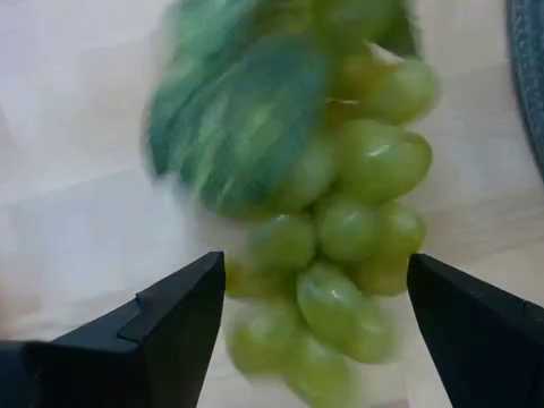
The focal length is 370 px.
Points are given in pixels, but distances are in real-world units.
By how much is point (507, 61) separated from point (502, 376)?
0.350 feet

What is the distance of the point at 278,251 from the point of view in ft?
0.328

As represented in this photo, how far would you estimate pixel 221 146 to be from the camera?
86mm

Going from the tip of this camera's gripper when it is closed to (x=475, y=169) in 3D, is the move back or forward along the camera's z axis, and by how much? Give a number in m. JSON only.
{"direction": "forward", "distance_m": 0.022}

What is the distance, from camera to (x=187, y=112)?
0.297 feet

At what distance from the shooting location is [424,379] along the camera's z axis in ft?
0.485

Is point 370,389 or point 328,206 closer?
point 328,206

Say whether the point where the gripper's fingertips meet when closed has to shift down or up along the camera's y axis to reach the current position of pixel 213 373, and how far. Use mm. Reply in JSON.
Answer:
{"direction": "down", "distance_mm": 52}

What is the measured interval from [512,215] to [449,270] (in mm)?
63

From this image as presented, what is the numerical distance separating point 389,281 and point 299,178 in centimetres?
5.0

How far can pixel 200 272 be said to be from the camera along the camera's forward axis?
0.089m

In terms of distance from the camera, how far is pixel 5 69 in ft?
0.462

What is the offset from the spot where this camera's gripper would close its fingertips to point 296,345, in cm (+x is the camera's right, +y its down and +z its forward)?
(-0.9, 2.3, 0.3)

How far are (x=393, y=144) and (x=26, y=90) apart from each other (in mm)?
135

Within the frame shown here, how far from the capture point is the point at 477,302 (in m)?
0.072

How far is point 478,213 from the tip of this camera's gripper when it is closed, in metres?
0.068

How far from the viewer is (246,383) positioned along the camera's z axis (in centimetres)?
15.7

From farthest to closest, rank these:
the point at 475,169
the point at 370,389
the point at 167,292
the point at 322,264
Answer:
1. the point at 370,389
2. the point at 475,169
3. the point at 322,264
4. the point at 167,292

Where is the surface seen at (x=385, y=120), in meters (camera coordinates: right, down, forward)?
(0.031, -0.023, 0.098)

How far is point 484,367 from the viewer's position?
0.232ft

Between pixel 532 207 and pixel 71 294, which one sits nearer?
pixel 532 207

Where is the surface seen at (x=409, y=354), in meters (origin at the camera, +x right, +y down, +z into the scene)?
(0.057, 0.062, 0.146)

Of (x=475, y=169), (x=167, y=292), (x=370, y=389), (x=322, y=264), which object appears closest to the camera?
(x=167, y=292)

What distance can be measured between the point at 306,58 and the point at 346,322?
70mm

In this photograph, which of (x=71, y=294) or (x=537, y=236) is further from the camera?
(x=71, y=294)

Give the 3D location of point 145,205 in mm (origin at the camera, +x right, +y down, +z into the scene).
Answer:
(-49, 1, 145)

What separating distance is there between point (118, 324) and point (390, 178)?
6.8cm
